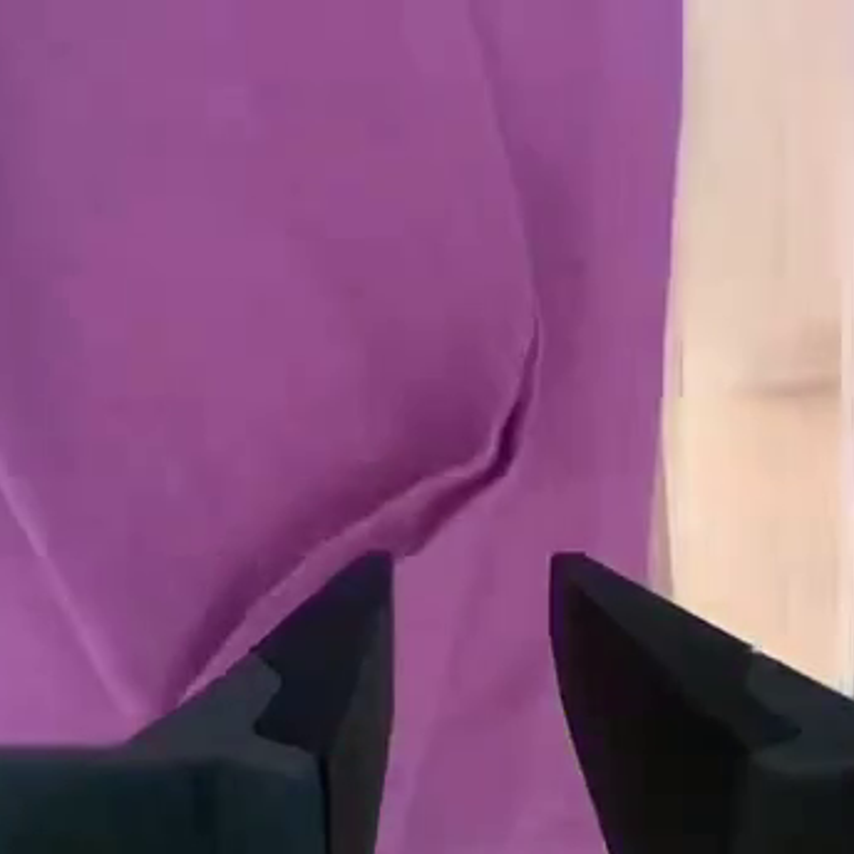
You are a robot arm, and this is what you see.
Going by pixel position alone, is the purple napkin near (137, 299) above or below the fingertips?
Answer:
above
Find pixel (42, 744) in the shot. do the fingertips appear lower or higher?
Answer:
higher
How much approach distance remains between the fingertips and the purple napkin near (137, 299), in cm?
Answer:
8.1 centimeters
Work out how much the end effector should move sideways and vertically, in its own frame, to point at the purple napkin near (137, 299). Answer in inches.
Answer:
left: 2.8 inches and up: 1.1 inches
